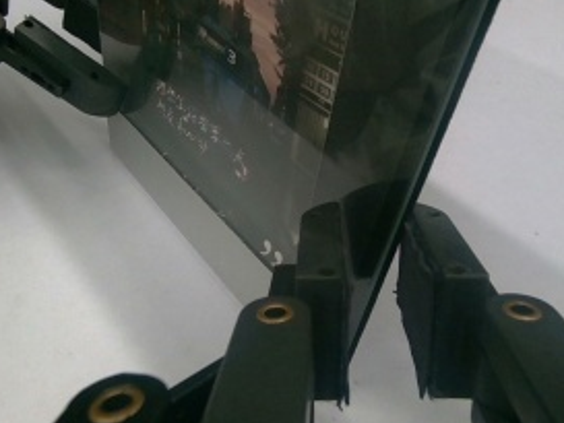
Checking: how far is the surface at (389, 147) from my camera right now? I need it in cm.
7.9cm
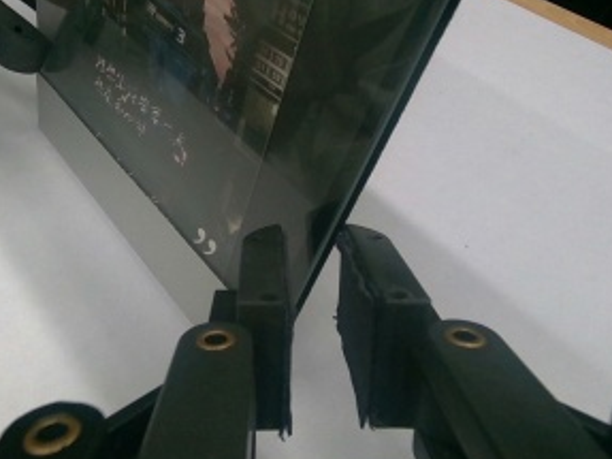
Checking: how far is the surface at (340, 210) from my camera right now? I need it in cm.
8.4cm
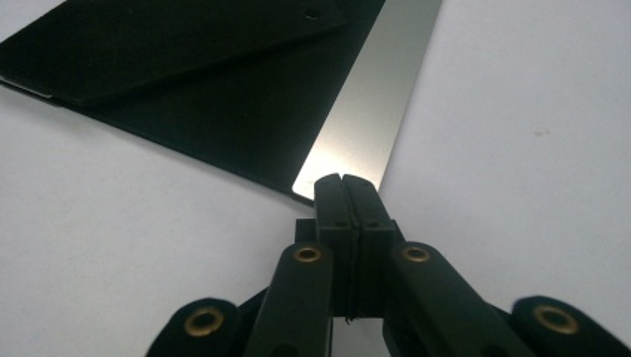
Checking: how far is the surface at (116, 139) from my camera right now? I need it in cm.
12.3cm
